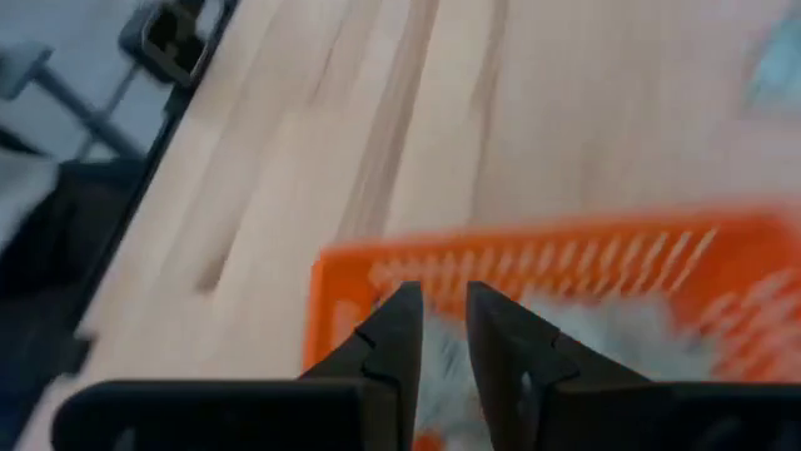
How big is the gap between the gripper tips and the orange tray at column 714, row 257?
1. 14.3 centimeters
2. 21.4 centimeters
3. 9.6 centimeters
3
